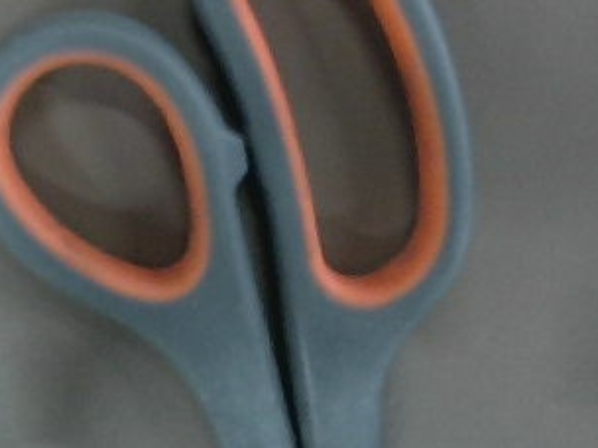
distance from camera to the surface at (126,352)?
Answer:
158 mm
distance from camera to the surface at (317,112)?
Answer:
153 mm
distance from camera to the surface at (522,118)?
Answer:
160 mm
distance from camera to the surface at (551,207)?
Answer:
165 mm
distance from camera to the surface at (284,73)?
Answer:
150 mm
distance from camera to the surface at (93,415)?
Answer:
160 mm
